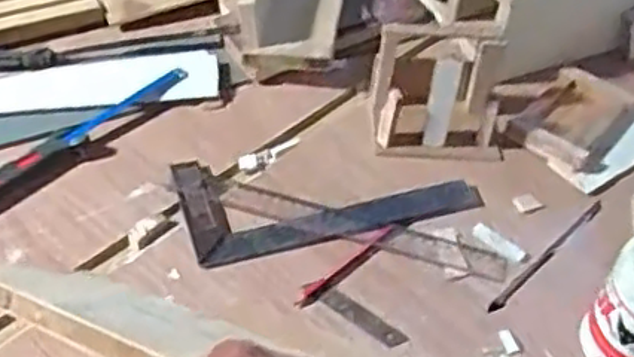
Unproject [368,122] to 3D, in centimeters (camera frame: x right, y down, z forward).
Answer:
(5.0, -5.4, 81.1)

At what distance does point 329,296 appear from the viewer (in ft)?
2.215

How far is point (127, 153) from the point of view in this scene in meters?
0.769

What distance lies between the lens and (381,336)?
0.660 metres

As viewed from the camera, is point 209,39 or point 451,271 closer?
point 451,271

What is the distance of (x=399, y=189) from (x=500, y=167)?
0.351ft

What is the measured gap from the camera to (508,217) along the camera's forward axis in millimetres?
746

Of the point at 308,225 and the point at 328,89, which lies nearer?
the point at 308,225

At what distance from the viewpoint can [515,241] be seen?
0.725 metres

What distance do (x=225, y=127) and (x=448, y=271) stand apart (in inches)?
10.04

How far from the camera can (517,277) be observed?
70.1 centimetres

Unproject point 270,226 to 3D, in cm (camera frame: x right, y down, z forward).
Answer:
(-4.0, 4.2, 71.8)

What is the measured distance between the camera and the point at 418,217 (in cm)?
73.0

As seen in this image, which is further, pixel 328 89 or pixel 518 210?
pixel 328 89

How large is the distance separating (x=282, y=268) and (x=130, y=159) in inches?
7.28

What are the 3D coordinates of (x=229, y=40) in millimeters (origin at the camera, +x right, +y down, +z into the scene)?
(-88, -139, 849)

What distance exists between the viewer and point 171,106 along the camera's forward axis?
0.808 metres

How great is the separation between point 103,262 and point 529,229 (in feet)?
1.214

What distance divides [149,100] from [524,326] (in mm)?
409

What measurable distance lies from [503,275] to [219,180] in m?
0.264

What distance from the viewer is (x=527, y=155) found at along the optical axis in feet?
2.605
